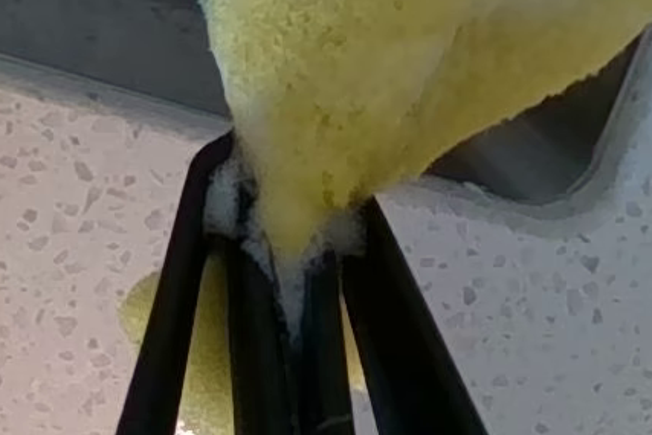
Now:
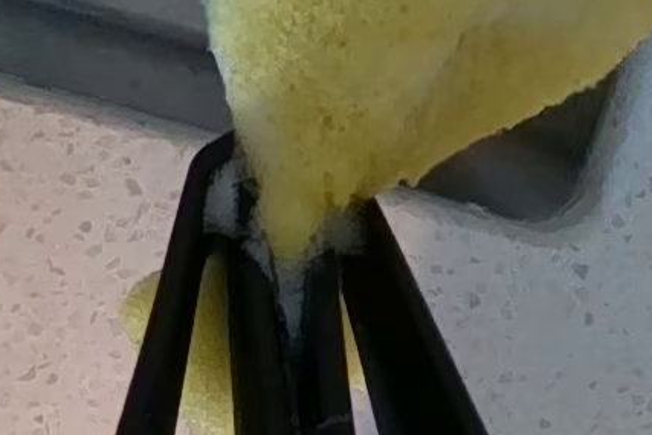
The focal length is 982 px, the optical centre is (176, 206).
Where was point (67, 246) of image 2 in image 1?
[10, 237]
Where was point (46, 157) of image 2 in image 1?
out of view
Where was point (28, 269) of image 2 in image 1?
out of view
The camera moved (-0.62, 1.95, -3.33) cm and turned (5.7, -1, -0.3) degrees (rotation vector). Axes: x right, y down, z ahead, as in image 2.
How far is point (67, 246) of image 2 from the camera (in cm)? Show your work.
Same point in image 1: (10, 237)
Lens distortion: small
With the camera's turn undone = (10, 237) rotated by (-5.7, 1, 0.3) degrees = (26, 334)
Shift in y = 334 - 246 = 88 px
Pixels from centre = 334 - 206 = 128 px
Depth = (focal length * move down - pixels from centre * move ahead) / shift = (982 * 1.95 - 128 * (-3.33)) / 88 = (1914.9 - (-426.24)) / 88 = 2341.14 / 88 = 26.6 cm
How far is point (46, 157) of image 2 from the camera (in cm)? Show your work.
Same point in image 1: out of view, so can't triangulate
Depth by eye: about 26.0 cm
